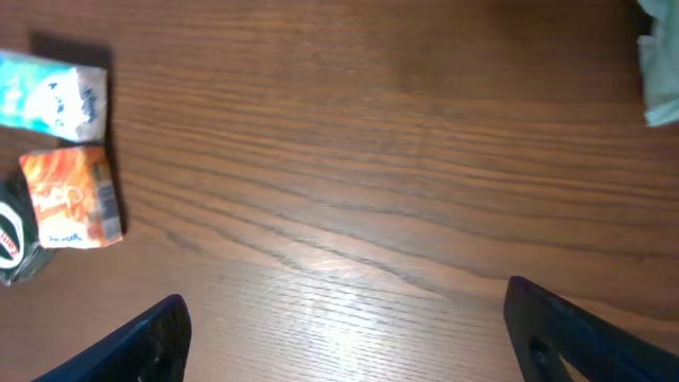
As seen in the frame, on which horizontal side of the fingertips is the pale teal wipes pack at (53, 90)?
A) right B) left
B
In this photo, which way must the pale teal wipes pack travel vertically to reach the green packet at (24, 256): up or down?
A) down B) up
A
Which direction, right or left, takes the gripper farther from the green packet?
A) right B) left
A
